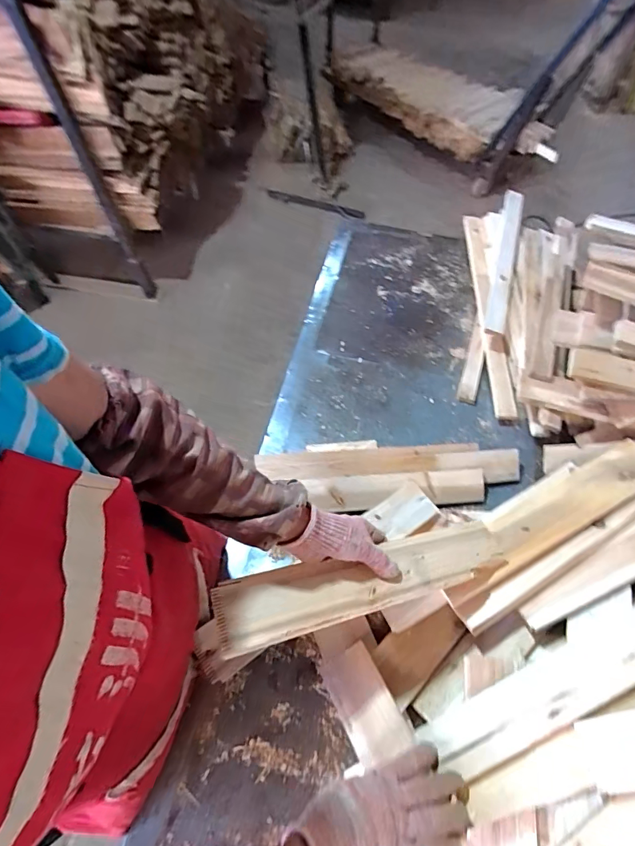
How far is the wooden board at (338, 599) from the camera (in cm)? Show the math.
Edge pixels: (216, 624), (497, 544)
Actual size ≈ 36.5 cm
Size in the image = sqrt((497 - 216)^2 + (624 - 544)^2) = 292 px
Focal length ≈ 420 px
Distance = focal length * actual size / size in the image = 420 * 36.5 / 292 = 52.5 cm
